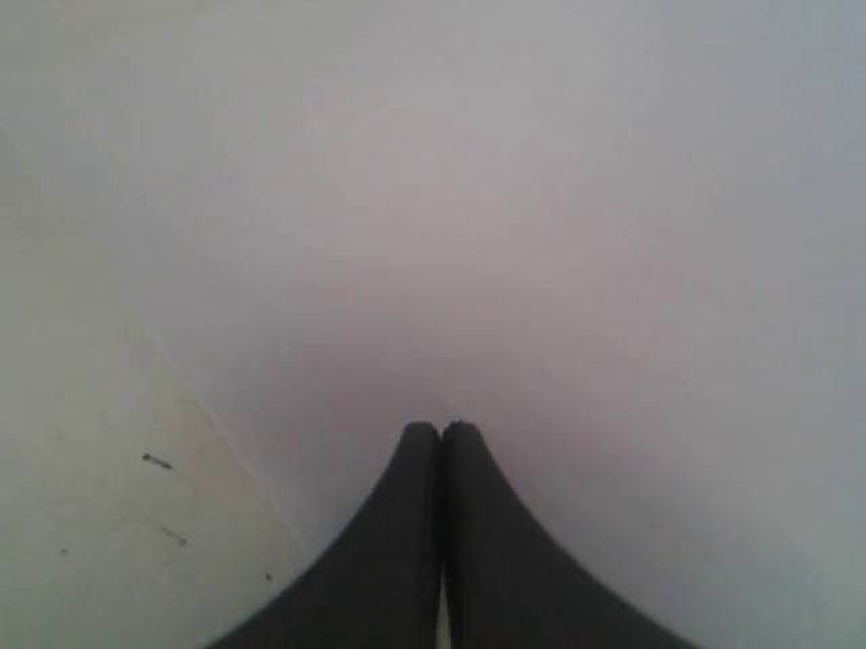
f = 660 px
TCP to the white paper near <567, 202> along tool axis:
0.068 metres
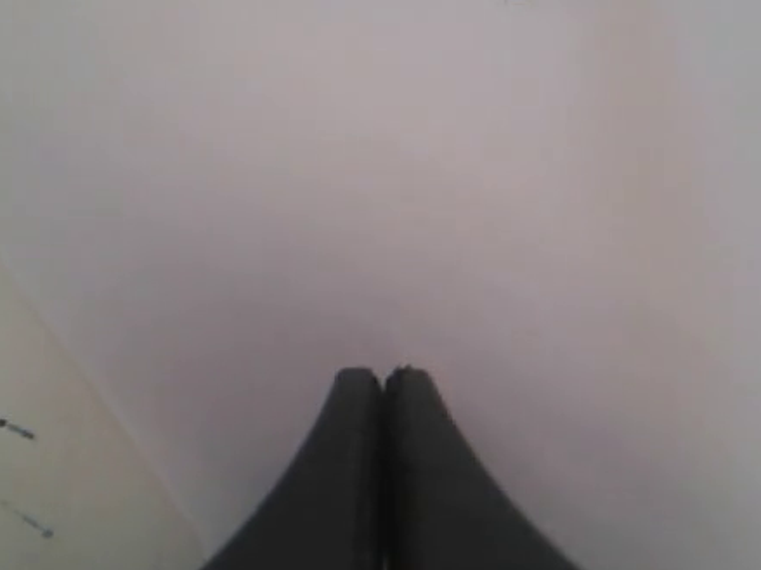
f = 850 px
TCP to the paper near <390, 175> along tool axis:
0.046 metres
